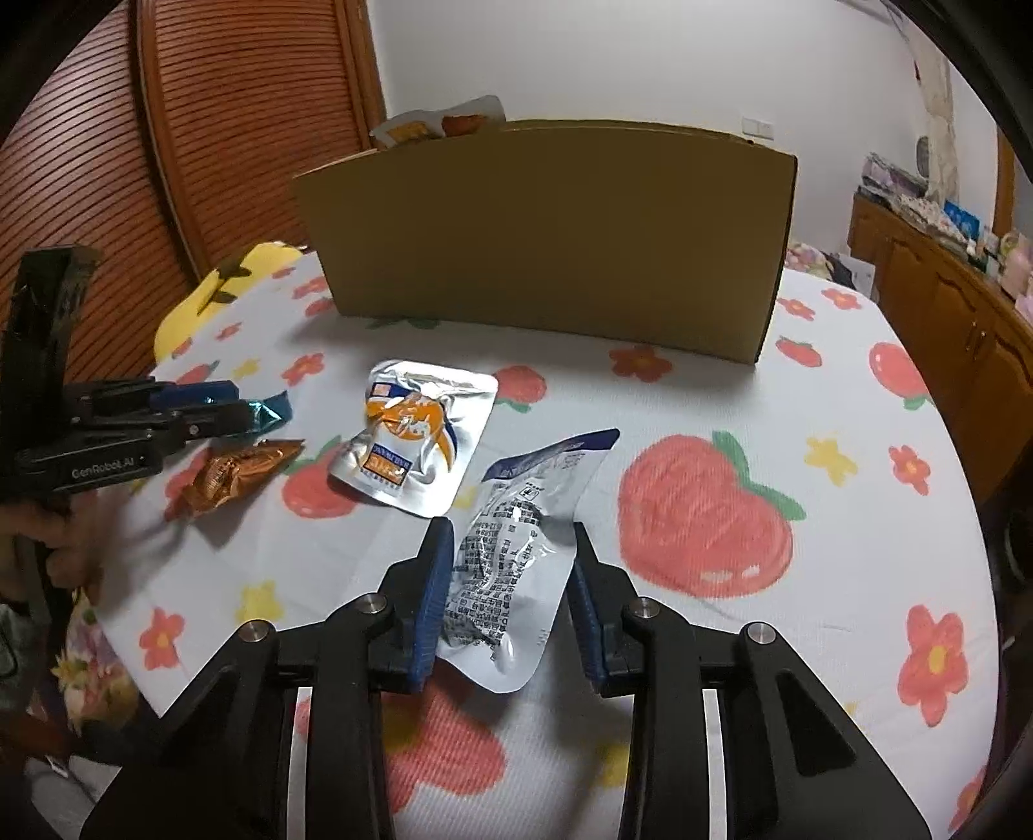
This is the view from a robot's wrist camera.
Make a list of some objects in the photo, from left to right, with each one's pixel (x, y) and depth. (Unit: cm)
1. brown candy wrapper: [226, 477], 14.9 cm
2. yellow plush toy: [235, 274], 59.7 cm
3. brown cardboard box: [657, 234], 16.7 cm

